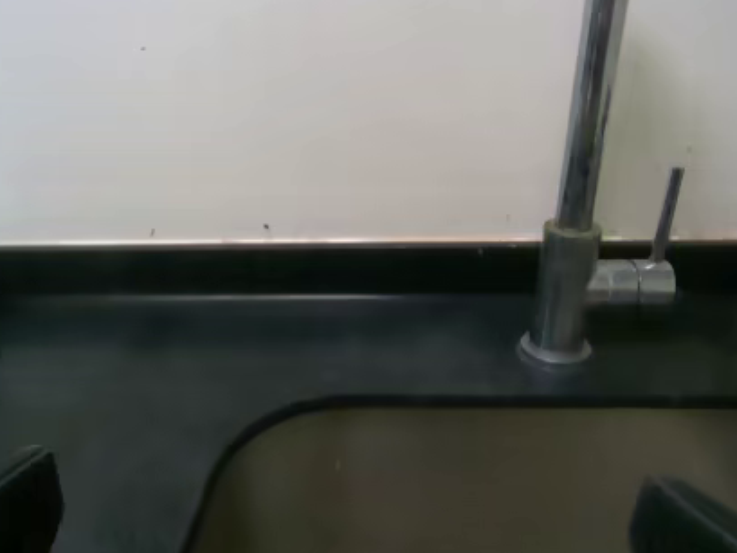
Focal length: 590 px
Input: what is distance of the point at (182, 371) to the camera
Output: 41.3 cm
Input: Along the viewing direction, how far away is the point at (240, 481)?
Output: 34.2 cm
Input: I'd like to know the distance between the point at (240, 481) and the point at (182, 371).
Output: 10.5 cm
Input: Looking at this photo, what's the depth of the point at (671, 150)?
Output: 49.7 cm
